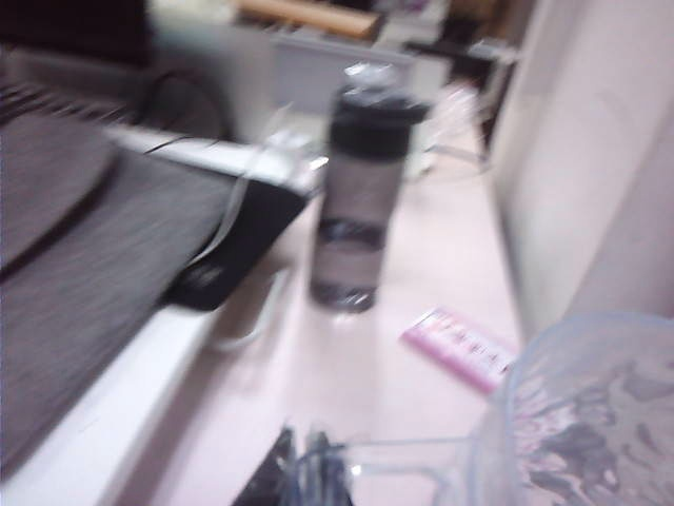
longest dimension the dark grey tumbler
1: 39cm
2: 22cm
-> 2
How far is the dark grey tumbler from where the picture was taken?
1: 144cm
2: 39cm
3: 75cm
4: 276cm
-> 2
What's the minimum gripper opening that fits around the dark grey tumbler?
1: 13cm
2: 28cm
3: 6cm
-> 3
Say the depth of the pink card.
1: 41cm
2: 188cm
3: 88cm
-> 1
Please estimate how far the pink card at pixel (463, 349) lies from the dark grey tumbler at pixel (363, 201).
1: 3cm
2: 15cm
3: 7cm
4: 34cm
-> 2
